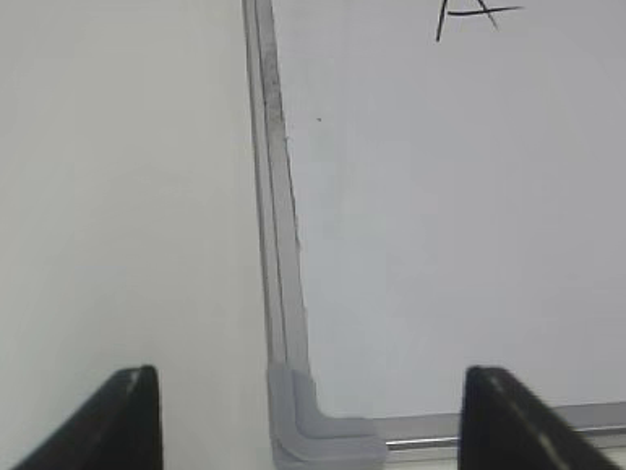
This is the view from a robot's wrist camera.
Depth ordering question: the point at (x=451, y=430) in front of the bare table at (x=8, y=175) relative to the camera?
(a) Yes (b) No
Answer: (a) Yes
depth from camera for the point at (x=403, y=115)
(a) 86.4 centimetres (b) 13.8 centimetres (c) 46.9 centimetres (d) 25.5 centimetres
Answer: (c) 46.9 centimetres
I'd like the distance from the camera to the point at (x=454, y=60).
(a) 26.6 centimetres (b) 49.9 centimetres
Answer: (b) 49.9 centimetres
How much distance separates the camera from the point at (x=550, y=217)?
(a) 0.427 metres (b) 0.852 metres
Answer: (a) 0.427 metres
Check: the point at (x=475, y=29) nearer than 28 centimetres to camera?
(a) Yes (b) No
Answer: (b) No
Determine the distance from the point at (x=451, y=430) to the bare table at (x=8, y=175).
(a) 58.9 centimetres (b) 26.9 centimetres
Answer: (b) 26.9 centimetres
